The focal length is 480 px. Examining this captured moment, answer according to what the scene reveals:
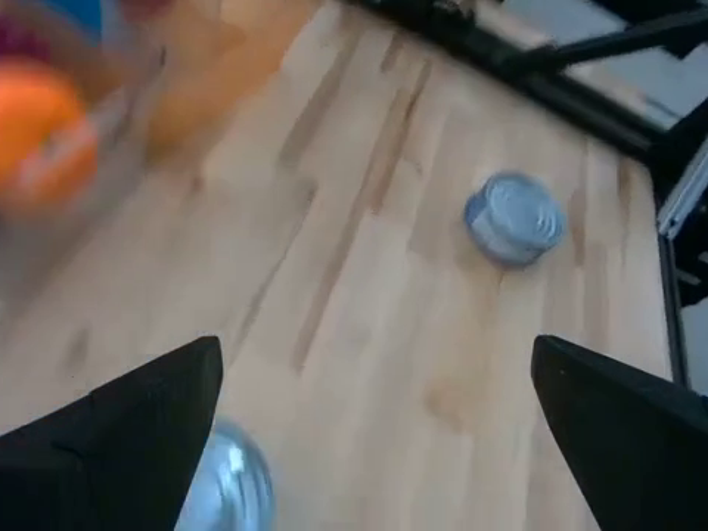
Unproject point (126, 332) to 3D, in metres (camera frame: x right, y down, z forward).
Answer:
(-0.138, 0.041, 0.282)

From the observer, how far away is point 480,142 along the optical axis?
1.664 feet

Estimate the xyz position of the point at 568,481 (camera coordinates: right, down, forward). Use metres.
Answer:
(0.153, 0.154, 0.342)

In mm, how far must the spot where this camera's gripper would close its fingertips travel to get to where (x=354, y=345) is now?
228

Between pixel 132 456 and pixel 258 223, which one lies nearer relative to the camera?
pixel 132 456

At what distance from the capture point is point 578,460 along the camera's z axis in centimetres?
9.3

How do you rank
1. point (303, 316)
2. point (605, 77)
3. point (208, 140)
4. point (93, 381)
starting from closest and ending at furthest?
1. point (93, 381)
2. point (303, 316)
3. point (208, 140)
4. point (605, 77)

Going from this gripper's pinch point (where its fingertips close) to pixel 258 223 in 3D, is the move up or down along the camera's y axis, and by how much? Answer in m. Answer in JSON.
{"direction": "up", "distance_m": 0.052}

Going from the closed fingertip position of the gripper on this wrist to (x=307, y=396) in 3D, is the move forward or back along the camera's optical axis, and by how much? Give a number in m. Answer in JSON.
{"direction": "forward", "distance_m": 0.194}

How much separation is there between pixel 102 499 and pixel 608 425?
0.081 metres

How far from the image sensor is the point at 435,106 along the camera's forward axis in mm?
510

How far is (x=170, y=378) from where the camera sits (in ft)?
0.261

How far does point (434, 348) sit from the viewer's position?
1.175 feet

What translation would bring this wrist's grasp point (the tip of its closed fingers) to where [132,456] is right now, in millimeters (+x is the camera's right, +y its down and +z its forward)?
(-38, 8, -42)

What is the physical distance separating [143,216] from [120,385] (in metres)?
0.276

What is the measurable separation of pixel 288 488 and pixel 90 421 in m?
0.234

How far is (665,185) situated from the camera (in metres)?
0.580

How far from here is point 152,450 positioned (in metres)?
0.073

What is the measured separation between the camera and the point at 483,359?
36.9 centimetres

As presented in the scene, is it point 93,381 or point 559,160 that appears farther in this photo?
point 559,160

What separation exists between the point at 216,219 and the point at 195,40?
0.128 meters

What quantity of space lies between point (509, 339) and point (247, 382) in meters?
0.214

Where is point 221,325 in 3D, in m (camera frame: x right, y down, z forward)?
(-0.086, 0.039, 0.306)

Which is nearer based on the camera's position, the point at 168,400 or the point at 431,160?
the point at 168,400

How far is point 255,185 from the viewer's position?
1.226 feet

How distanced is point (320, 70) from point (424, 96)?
0.115 metres

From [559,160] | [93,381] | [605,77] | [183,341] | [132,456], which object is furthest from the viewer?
[605,77]
